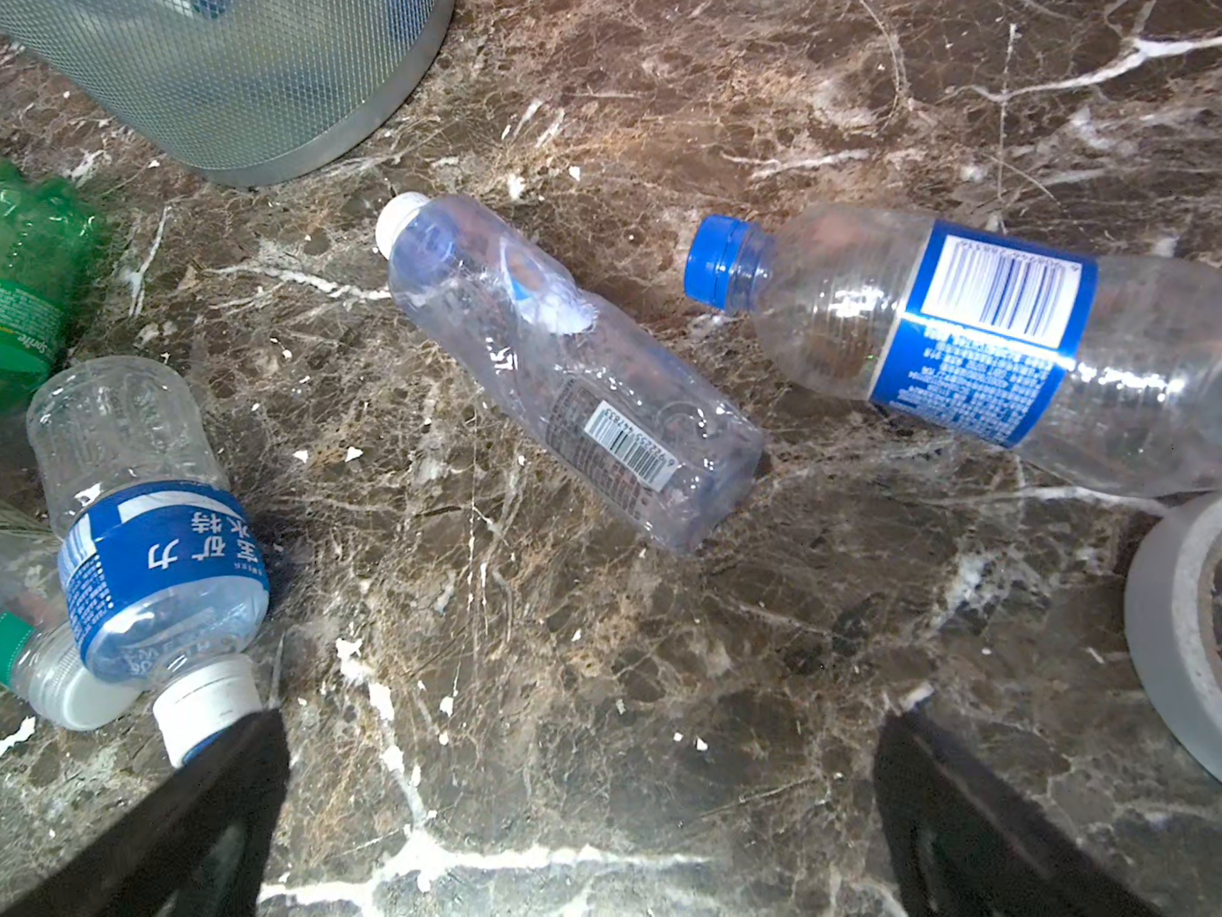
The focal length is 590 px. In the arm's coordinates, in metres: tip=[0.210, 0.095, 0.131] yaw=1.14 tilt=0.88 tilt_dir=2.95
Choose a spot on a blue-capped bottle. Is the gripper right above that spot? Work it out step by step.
Blue-capped bottle: pixel (1091, 361)
Going straight down, the gripper lands at: (672, 699)
Error right in the image ~ 0.121 m
Error up in the image ~ 0.077 m
Image right, in the arm's axes = (cos(yaw), sin(yaw)) = (cos(1.14), sin(1.14)) = (0.418, 0.909)
Image up, in the arm's axes = (-sin(yaw), cos(yaw)) = (-0.909, 0.418)
Move = error right * image right + error up * image up = 0.121 * (0.418, 0.909) + 0.077 * (-0.909, 0.418) = (-0.019, 0.142) m
Goal = tip + move = (0.210, 0.095) + (-0.019, 0.142) = (0.191, 0.237) m
Length of the move = sqrt((-0.019)**2 + 0.142**2) = 0.143 m
Lined up (within 0.02 m)? 0.143 >= 0.02, so no
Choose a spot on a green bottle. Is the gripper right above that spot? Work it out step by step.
Green bottle: pixel (12, 266)
Going straight down, the gripper lands at: (672, 699)
Error right in the image ~ -0.330 m
Error up in the image ~ 0.199 m
Image right, in the arm's axes = (cos(yaw), sin(yaw)) = (cos(1.14), sin(1.14)) = (0.418, 0.909)
Image up, in the arm's axes = (-sin(yaw), cos(yaw)) = (-0.909, 0.418)
Move = error right * image right + error up * image up = -0.330 * (0.418, 0.909) + 0.199 * (-0.909, 0.418) = (-0.319, -0.217) m
Goal = tip + move = (0.210, 0.095) + (-0.319, -0.217) = (-0.109, -0.122) m
Length of the move = sqrt((-0.319)**2 + (-0.217)**2) = 0.386 m
Lined up (within 0.02 m)? 0.386 >= 0.02, so no
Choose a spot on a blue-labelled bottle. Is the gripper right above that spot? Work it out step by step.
Blue-labelled bottle: pixel (575, 372)
Going straight down, the gripper lands at: (672, 699)
Error right in the image ~ -0.017 m
Error up in the image ~ 0.095 m
Image right, in the arm's axes = (cos(yaw), sin(yaw)) = (cos(1.14), sin(1.14)) = (0.418, 0.909)
Image up, in the arm's axes = (-sin(yaw), cos(yaw)) = (-0.909, 0.418)
Move = error right * image right + error up * image up = -0.017 * (0.418, 0.909) + 0.095 * (-0.909, 0.418) = (-0.093, 0.024) m
Goal = tip + move = (0.210, 0.095) + (-0.093, 0.024) = (0.117, 0.119) m
Length of the move = sqrt((-0.093)**2 + 0.024**2) = 0.096 m
Lined up (within 0.02 m)? 0.096 >= 0.02, so no
